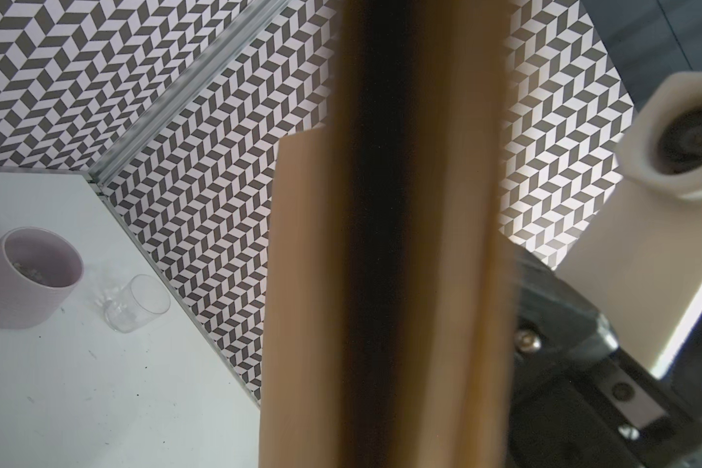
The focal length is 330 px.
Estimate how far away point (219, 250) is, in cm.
73.0
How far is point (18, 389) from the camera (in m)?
0.39
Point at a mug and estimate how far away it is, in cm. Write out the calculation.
Pixel: (17, 282)
Edge pixels: (2, 327), (8, 232)
Apparent size = √((8 - 2)² + (327 - 232)²) = 95 px
Physical size ≈ 11.3 cm
Depth = focal length × physical size / apparent size = 330 × 11.3 / 95 = 39.3 cm
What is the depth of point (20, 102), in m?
0.47
